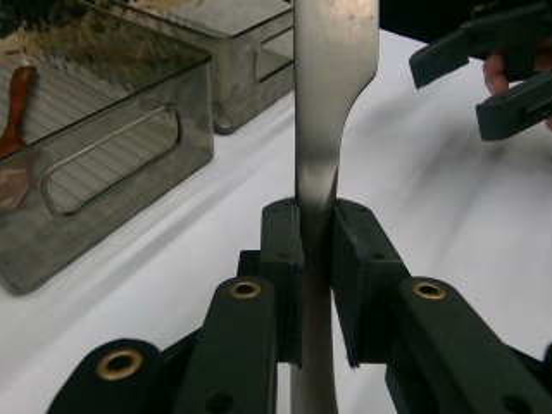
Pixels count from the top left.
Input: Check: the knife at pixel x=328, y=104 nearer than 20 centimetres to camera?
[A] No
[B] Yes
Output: B
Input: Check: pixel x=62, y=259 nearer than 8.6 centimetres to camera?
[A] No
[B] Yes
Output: A
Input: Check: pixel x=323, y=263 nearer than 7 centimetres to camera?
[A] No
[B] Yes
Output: A
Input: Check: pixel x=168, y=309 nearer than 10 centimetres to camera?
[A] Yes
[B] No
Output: B
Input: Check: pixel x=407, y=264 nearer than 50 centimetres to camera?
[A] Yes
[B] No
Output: A
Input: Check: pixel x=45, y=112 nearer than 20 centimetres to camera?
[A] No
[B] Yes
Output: A
